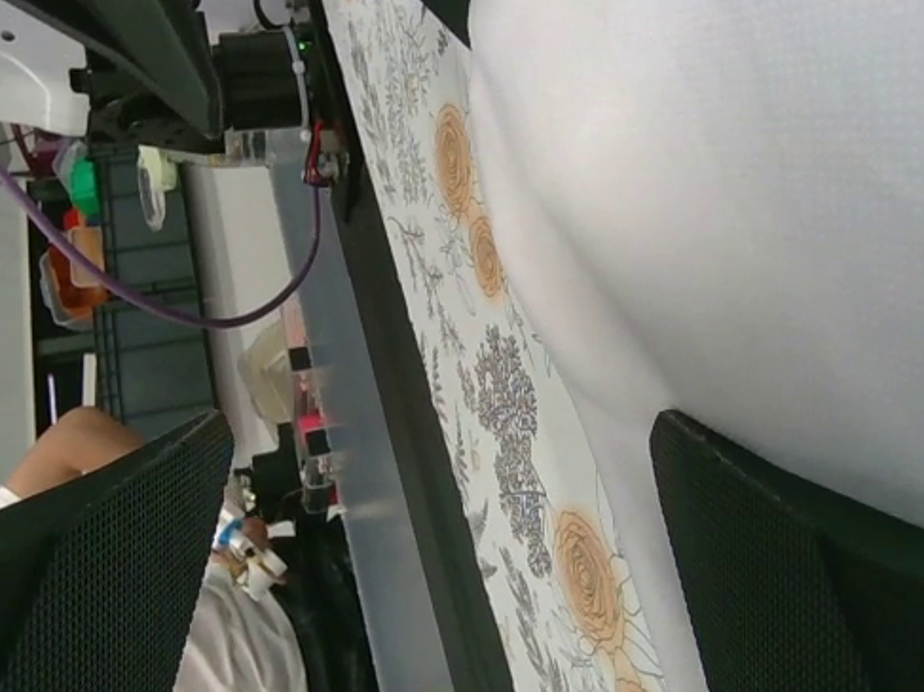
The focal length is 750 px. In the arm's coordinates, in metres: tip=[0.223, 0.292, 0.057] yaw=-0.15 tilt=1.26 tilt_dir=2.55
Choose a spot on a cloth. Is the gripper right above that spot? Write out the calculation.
Cloth: pixel (790, 150)
Where the gripper would land: (594, 395)
Gap right in the image ≈ 0.047 m
Gap up in the image ≈ 0.062 m
Image right, in the arm's axes = (cos(yaw), sin(yaw)) = (cos(-0.15), sin(-0.15)) = (0.989, -0.149)
Image up, in the arm's axes = (-sin(yaw), cos(yaw)) = (0.149, 0.989)
Move = gap right × image right + gap up × image up = 0.047 × (0.989, -0.149) + 0.062 × (0.149, 0.989) = (0.056, 0.054) m
Target = tip + move = (0.223, 0.292) + (0.056, 0.054) = (0.279, 0.346) m
Length of the move = √(0.056² + 0.054²) = 0.078 m
Lined up (within 0.02 m)? 0.078 ≥ 0.02, so no
